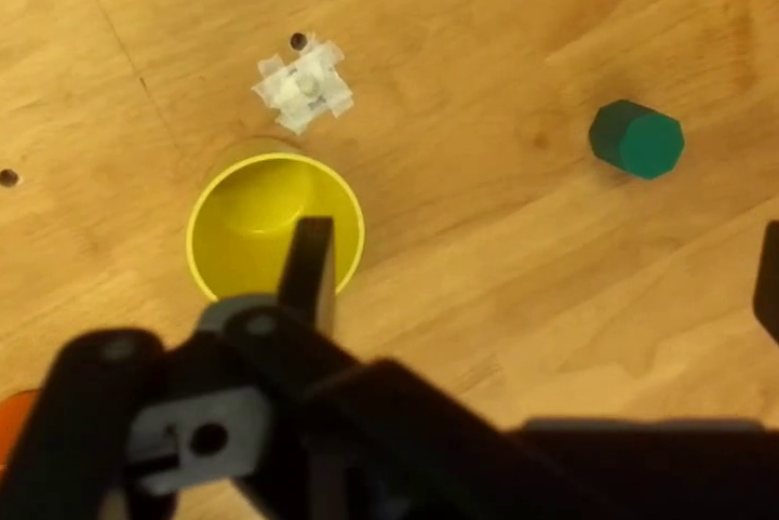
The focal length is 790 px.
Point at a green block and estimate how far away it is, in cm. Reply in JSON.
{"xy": [634, 133], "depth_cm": 42.9}
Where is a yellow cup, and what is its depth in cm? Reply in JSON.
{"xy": [269, 187], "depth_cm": 42.4}
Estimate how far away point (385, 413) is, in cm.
8.8
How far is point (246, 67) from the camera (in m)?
0.411
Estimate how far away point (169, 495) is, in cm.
11.2
